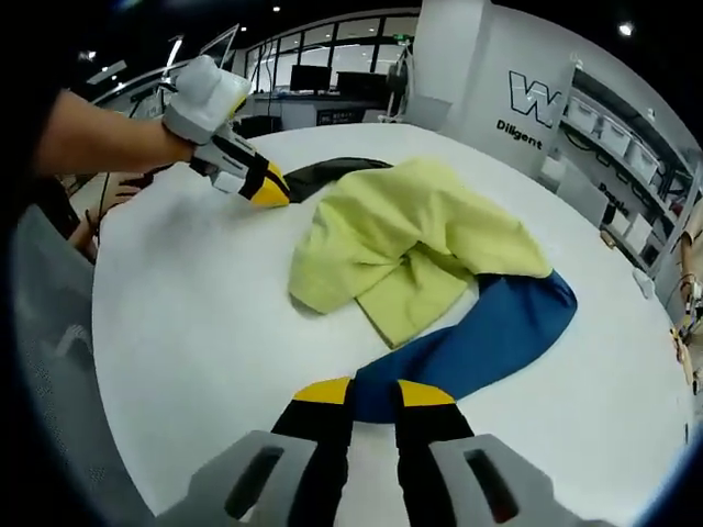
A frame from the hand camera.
depth at the blue sleeve at (483, 340) - 0.150 metres
which farther the spot at (186, 317) or the spot at (551, 299) - The spot at (551, 299)
the spot at (438, 166) range from camera - 0.197 metres
farthest of the spot at (266, 253) and the spot at (381, 122) - The spot at (381, 122)
